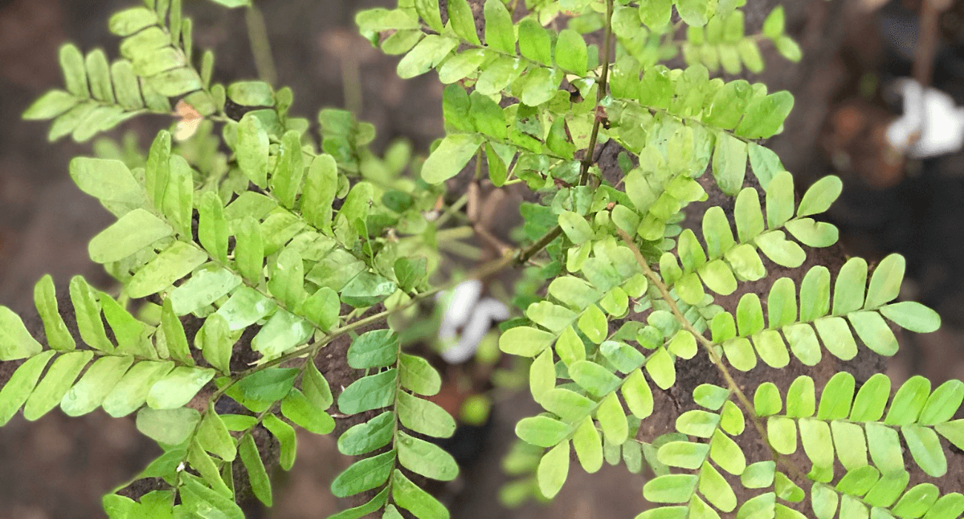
measured distance the stem at <703, 342> to the green leaflet at <127, 236> = 11.9 centimetres
the stem at <703, 342> depth from viewpoint = 16.6 centimetres
the surface at <870, 298> / the surface at <64, 100> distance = 22.5 centimetres
the green leaflet at <127, 236> z distance from camera = 15.3 centimetres
